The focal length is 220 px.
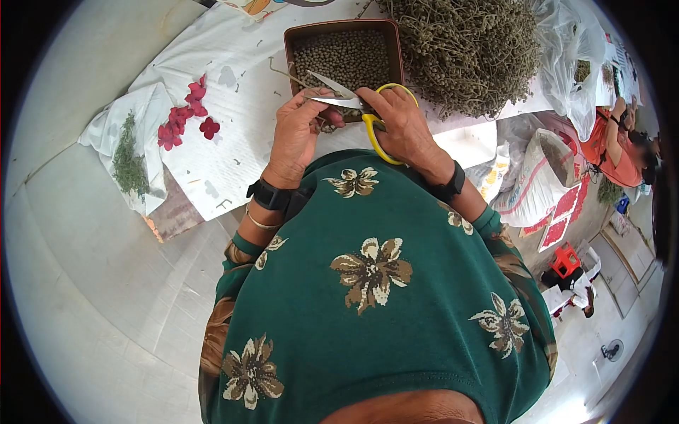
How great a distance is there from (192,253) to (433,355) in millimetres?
985

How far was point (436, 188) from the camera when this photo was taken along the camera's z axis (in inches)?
11.47

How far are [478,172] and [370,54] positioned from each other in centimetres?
101.9

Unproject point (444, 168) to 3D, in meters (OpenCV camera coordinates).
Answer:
(0.147, -0.066, 0.269)

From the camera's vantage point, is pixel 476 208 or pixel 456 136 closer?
pixel 476 208

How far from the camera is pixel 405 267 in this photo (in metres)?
0.174

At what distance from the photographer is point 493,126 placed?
33.97 inches

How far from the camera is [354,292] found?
0.166 metres

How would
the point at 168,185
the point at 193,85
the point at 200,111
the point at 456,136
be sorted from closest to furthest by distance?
the point at 193,85 < the point at 200,111 < the point at 168,185 < the point at 456,136

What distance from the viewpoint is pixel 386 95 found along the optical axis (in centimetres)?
26.0

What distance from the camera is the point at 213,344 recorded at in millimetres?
159

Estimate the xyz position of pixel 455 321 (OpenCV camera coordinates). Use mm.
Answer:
(91, 82, 136)

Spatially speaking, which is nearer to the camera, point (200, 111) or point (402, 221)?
point (402, 221)

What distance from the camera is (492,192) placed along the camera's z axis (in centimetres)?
106.4

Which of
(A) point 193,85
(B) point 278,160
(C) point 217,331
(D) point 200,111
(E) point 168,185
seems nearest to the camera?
(C) point 217,331

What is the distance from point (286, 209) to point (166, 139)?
42.7 cm

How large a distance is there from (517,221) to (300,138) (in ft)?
5.408

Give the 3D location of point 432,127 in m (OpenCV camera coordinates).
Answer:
(0.226, -0.213, 0.454)

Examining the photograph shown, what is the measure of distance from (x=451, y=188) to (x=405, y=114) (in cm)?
12.2

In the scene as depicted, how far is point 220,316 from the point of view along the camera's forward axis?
195 millimetres

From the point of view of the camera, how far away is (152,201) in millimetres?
494

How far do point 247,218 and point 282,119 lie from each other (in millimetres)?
154

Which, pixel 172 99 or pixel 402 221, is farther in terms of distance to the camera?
pixel 172 99
